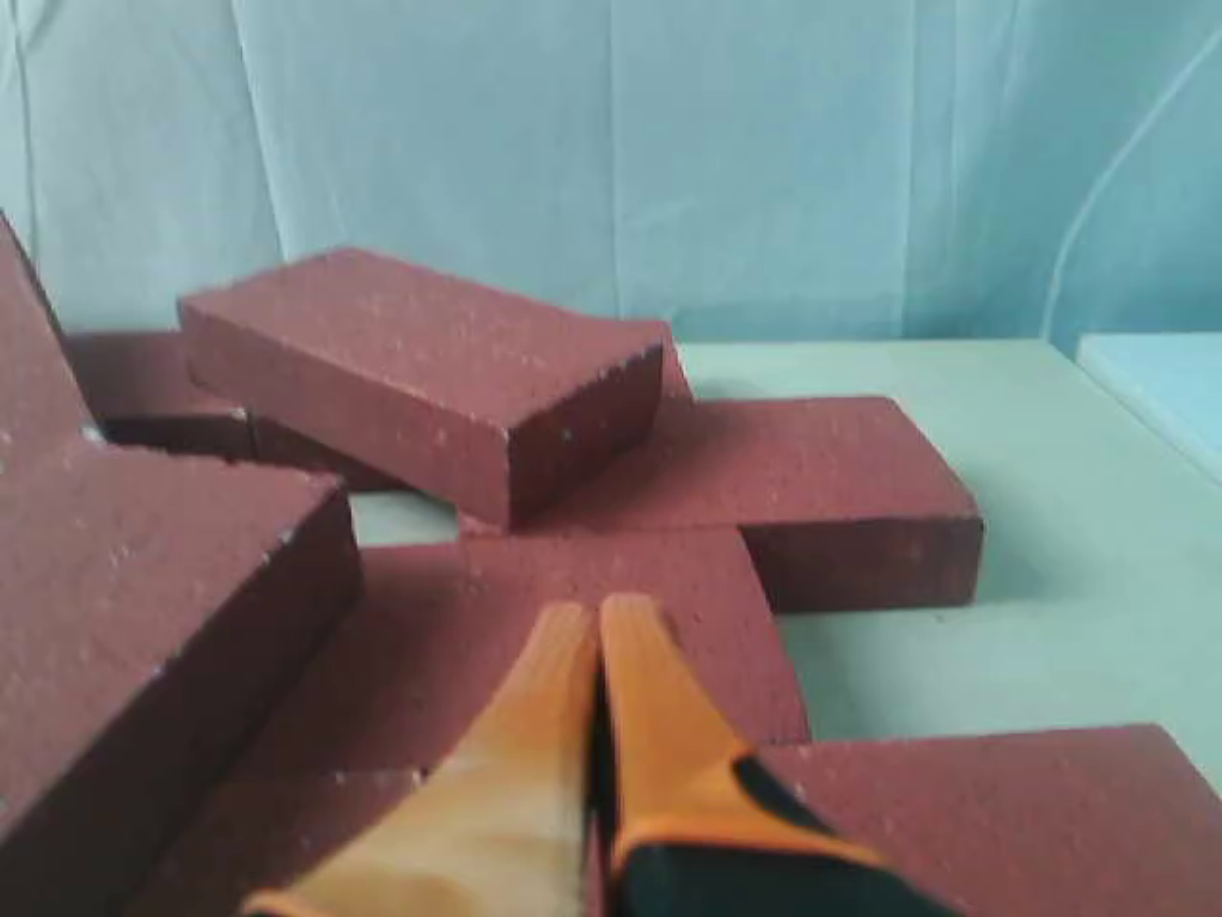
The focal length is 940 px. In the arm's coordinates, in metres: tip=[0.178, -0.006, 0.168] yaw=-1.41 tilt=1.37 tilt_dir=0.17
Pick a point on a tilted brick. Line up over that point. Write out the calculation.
Tilted brick: pixel (421, 362)
Spot straight below the gripper: below the picture
Gap right in the picture ~ -0.086 m
Gap up in the picture ~ 0.296 m
Picture right, in the arm's axes = (cos(yaw), sin(yaw)) = (cos(-1.41), sin(-1.41)) = (0.160, -0.987)
Picture up, in the arm's axes = (-sin(yaw), cos(yaw)) = (0.987, 0.160)
Move = gap right * picture right + gap up * picture up = -0.086 * (0.160, -0.987) + 0.296 * (0.987, 0.160) = (0.278, 0.132) m
Goal = tip + move = (0.178, -0.006) + (0.278, 0.132) = (0.456, 0.126) m
Distance to move = sqrt(0.278**2 + 0.132**2) = 0.308 m
Lined up to begin with (within 0.02 m)? 0.308 >= 0.02, so no
